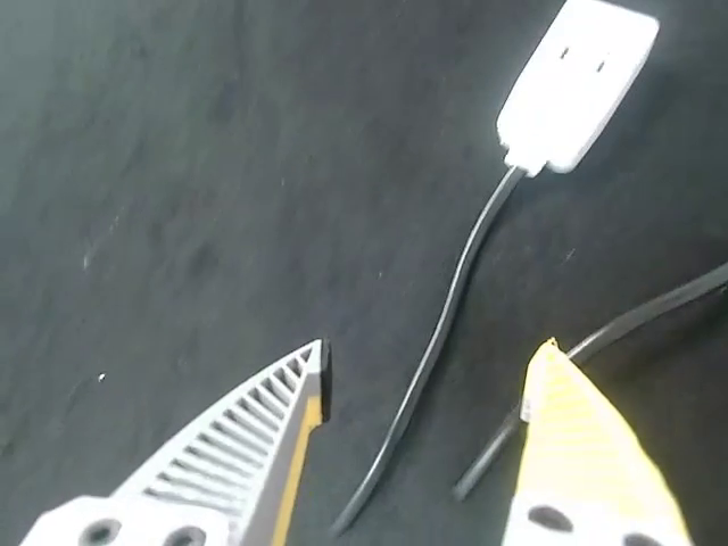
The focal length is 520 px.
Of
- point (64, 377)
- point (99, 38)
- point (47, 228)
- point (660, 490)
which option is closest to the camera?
point (660, 490)

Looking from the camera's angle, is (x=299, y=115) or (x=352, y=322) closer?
(x=352, y=322)

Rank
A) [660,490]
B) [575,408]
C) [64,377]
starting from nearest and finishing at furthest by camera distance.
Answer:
[660,490], [575,408], [64,377]

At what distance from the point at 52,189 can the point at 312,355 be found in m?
0.187

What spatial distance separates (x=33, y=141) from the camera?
251 millimetres

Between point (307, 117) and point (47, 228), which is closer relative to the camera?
point (307, 117)

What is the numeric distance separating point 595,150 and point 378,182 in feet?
0.250

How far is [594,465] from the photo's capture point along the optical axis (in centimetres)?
8.6

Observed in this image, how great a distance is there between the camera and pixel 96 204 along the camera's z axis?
23.1 centimetres

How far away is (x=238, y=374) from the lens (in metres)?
0.193

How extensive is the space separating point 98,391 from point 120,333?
2.4cm

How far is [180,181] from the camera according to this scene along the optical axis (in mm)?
222

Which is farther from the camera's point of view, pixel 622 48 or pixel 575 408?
pixel 622 48

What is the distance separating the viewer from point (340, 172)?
0.665ft

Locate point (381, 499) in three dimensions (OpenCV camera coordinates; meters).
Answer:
(0.010, 0.076, 0.169)

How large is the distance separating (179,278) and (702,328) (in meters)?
0.184

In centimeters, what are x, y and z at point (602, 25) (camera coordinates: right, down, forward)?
(8.0, -7.7, 16.6)

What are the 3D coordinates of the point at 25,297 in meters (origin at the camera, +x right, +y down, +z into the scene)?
(-0.143, 0.013, 0.228)

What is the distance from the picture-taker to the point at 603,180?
17.5 cm

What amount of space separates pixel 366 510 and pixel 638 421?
0.088 meters

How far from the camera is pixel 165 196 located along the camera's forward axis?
8.75 inches

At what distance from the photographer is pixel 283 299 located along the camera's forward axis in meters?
0.196

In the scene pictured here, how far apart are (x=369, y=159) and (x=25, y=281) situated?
161mm
